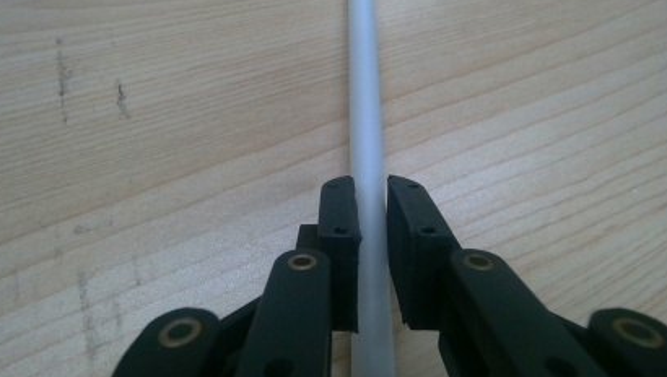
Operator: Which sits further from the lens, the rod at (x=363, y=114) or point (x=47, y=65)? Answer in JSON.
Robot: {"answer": "point (x=47, y=65)"}
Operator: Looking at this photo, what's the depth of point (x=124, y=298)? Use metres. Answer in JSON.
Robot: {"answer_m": 0.112}
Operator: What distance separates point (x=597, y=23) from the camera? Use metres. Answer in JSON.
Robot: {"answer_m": 0.157}
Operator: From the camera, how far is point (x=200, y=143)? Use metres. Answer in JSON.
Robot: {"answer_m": 0.131}
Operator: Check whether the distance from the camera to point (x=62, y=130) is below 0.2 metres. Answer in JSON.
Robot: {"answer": true}
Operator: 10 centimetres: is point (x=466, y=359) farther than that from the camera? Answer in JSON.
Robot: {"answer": false}
